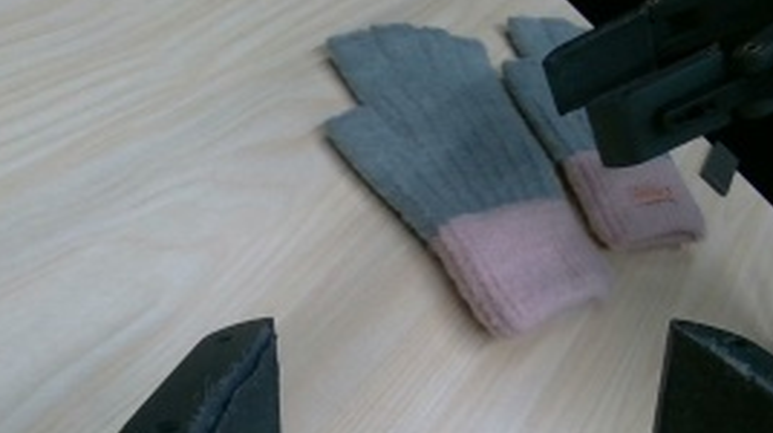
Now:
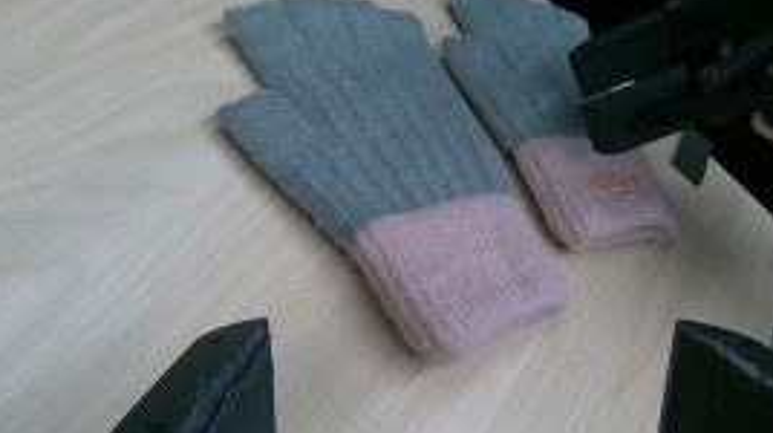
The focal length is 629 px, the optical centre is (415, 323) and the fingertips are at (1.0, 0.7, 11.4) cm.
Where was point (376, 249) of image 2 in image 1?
[454, 241]
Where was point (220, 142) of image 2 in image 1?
[326, 149]
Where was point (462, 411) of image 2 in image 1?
[521, 377]
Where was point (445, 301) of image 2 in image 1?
[511, 286]
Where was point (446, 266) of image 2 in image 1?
[510, 257]
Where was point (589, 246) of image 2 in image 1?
[628, 247]
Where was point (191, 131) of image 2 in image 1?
[304, 139]
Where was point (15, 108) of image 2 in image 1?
[171, 118]
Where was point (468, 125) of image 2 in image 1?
[525, 139]
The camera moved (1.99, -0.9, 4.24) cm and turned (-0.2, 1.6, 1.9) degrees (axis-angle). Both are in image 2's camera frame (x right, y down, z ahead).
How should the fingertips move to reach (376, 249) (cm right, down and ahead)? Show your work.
Same point in image 1: (454, 241)
Lens distortion: small
Corrected for the turn = (454, 241) rotated by (0.2, -1.6, -1.9) degrees = (434, 238)
Parallax in x = 434 - 376 = 58 px
Pixels from centre = 434 - 415 = 19 px
Depth = (focal length * move right - pixels from centre * move ahead) / parallax = (629 * 1.99 - 19 * 4.24) / 58 = (1251.71 - 80.56) / 58 = 1171.15 / 58 = 20.2 cm
Right of the camera = (x - centre x) * depth / focal length = (376 - 415) * 20.2 / 629 = -1.3 cm
Down from the camera = (y - centre y) * depth / focal length = (249 - 323) * 20.2 / 629 = -2.4 cm
Offset = (right, down, depth) - fingertips = (-1.3, -2.4, 20.2) - (1.0, 0.7, 11.4) = (-2.3, -3.1, 8.8) cm
Between the fingers? no
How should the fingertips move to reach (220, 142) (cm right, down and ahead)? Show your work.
Same point in image 1: (326, 149)
Lens distortion: small
Corrected for the turn = (326, 149) rotated by (0.2, -1.6, -1.9) degrees = (302, 149)
Parallax in x = 302 - 220 = 82 px
Pixels from centre = 302 - 415 = -113 px
Depth = (focal length * move right - pixels from centre * move ahead) / parallax = (629 * 1.99 - (-113) * 4.24) / 82 = (1251.71 - (-479.12)) / 82 = 1730.83 / 82 = 21.1 cm
Right of the camera = (x - centre x) * depth / focal length = (220 - 415) * 21.1 / 629 = -6.5 cm
Down from the camera = (y - centre y) * depth / focal length = (142 - 323) * 21.1 / 629 = -6.1 cm
Offset = (right, down, depth) - fingertips = (-6.5, -6.1, 21.1) - (1.0, 0.7, 11.4) = (-7.5, -6.8, 9.7) cm
Between the fingers? no
